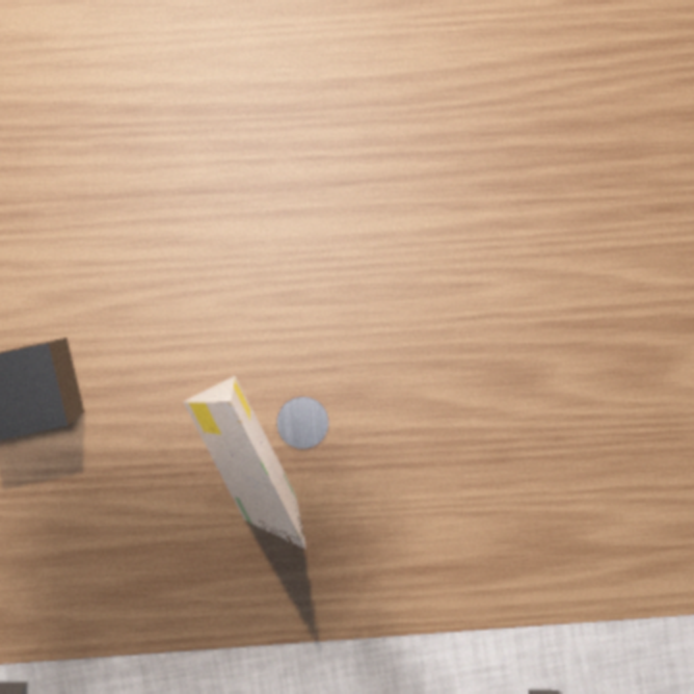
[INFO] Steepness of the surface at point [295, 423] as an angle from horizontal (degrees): 0
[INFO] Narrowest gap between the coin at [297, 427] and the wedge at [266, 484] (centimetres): 0.6
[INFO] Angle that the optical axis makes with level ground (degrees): 82
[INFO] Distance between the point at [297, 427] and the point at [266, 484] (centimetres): 6.6
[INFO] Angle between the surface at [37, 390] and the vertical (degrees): 90
